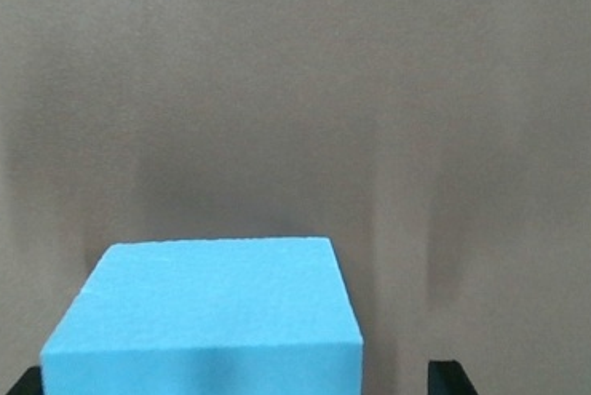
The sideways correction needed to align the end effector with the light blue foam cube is 0.5cm to the left.
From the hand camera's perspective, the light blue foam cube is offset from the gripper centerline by 2.7cm up.
